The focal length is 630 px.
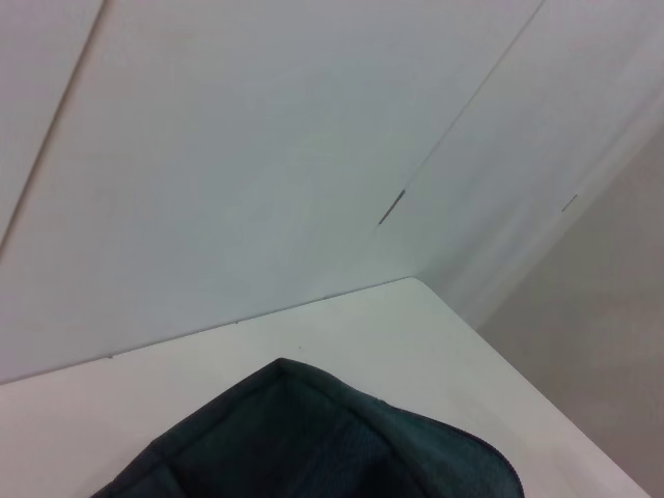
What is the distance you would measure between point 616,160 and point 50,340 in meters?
1.32

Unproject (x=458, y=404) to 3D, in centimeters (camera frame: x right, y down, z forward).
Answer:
(13.9, 16.0, 66.9)

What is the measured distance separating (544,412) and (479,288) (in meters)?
0.57

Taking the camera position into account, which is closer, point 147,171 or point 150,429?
point 147,171

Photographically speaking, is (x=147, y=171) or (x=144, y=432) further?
(x=144, y=432)

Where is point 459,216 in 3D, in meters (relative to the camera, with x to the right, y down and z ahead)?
(0.171, -0.046, 0.811)

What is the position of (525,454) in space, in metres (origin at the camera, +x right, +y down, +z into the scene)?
(0.208, 0.211, 0.663)

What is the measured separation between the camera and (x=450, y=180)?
2.252ft

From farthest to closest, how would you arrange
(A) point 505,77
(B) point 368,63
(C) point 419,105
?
1. (A) point 505,77
2. (C) point 419,105
3. (B) point 368,63

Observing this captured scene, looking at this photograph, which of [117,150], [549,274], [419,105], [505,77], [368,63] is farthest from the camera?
[549,274]

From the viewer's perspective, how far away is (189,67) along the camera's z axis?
0.994ft

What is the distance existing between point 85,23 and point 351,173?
28.2 cm

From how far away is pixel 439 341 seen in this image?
75.8 cm

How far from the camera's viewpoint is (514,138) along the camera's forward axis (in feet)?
2.42

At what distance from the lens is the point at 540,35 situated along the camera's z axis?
0.57 meters

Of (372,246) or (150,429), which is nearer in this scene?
(150,429)

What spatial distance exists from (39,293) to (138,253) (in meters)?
0.06

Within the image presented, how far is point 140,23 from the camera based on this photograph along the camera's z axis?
0.874 ft

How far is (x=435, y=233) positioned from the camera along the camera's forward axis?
79.4 cm

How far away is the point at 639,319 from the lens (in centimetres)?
161.9

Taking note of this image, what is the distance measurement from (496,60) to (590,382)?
137.2 centimetres

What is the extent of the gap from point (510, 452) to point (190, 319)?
368 millimetres

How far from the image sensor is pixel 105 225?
0.34 meters
